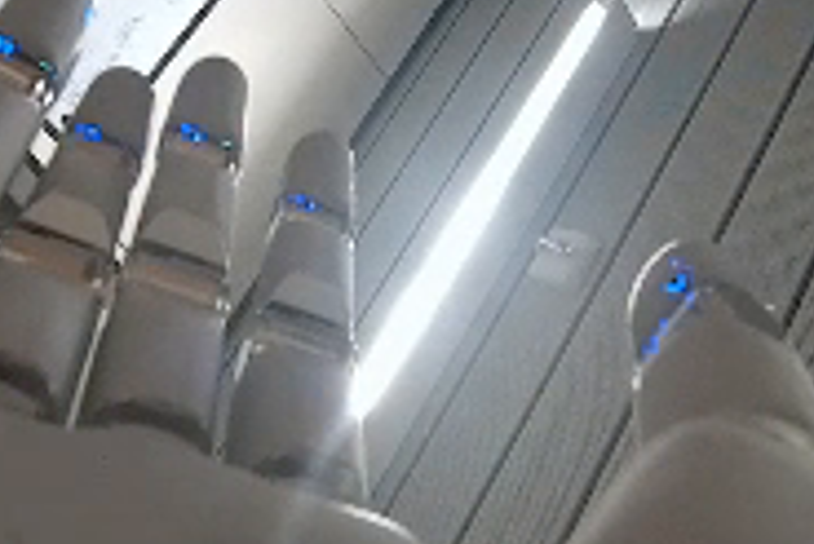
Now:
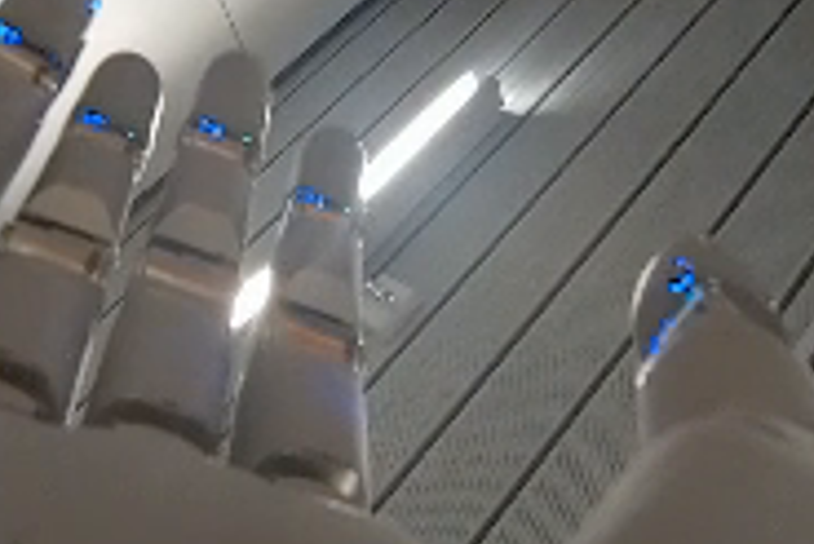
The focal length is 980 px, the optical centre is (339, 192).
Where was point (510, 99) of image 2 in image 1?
[642, 15]
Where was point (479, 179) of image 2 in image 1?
[630, 105]
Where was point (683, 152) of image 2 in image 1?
out of view
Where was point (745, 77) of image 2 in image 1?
out of view
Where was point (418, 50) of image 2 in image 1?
out of view
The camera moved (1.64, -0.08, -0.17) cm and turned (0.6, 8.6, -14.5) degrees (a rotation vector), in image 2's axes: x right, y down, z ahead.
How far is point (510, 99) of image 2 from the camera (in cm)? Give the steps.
In image 1: (642, 15)
Lens distortion: small, but non-square pixels can throw off triangulation
Depth by eye ≈ 251.3 cm
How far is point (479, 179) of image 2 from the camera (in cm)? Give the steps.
In image 1: (630, 105)
Lens distortion: small
With the camera's turn undone = (630, 105) rotated by (-0.6, -8.6, 14.5) degrees = (488, 173)
Disparity in x = 488 − 479 = 9 px, too small to triangulate
Depth by eye ≈ 233.6 cm
